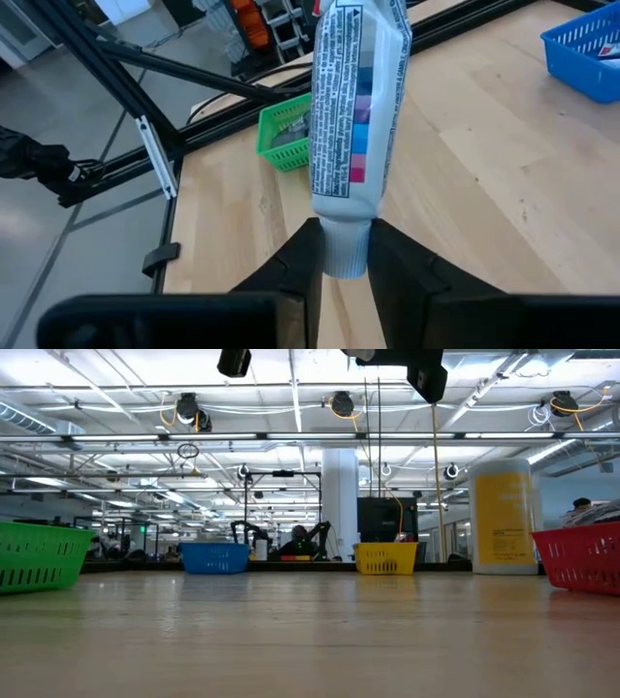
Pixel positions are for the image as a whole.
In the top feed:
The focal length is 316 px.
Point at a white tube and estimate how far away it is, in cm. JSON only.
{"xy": [354, 106], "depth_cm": 8.6}
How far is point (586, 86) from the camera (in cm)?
36.9
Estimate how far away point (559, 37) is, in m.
0.40
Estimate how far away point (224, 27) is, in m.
2.59
